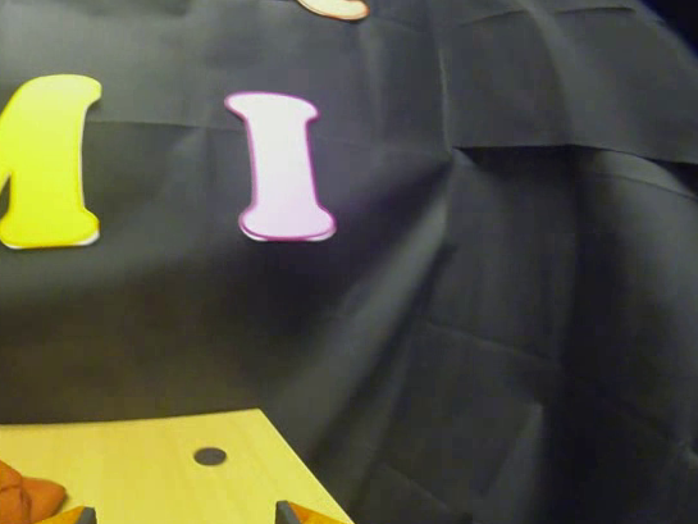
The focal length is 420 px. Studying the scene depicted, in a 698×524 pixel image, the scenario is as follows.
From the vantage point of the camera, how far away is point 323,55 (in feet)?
2.327

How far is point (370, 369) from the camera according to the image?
82.4 cm

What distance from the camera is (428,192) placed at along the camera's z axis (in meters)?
0.843

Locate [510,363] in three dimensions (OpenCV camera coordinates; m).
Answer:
(0.327, 0.192, 0.734)

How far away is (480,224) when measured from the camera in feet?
2.688

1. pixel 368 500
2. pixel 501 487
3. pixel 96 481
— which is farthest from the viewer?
pixel 368 500

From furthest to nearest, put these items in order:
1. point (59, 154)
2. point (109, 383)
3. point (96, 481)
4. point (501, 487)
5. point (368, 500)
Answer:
point (368, 500) > point (501, 487) > point (109, 383) > point (59, 154) > point (96, 481)

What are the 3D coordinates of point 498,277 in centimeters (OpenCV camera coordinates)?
(30.2, 1.9, 78.0)

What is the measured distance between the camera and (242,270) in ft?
2.082

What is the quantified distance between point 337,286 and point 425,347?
10.61 inches

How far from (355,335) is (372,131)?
0.441m

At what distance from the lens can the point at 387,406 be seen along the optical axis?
34.28 inches

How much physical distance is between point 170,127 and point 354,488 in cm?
95.9

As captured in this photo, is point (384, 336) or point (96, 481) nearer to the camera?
point (96, 481)

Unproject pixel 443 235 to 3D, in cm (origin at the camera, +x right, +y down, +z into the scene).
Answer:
(20.8, -7.0, 87.2)

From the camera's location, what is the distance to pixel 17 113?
0.408 meters

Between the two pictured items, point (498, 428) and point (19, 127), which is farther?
point (498, 428)

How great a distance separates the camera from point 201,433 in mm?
582

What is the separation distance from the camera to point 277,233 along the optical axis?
0.658 m

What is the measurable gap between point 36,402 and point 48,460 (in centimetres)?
12.5

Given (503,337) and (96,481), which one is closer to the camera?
(96,481)

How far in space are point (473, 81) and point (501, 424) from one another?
790mm

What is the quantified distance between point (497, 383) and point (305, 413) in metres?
0.394
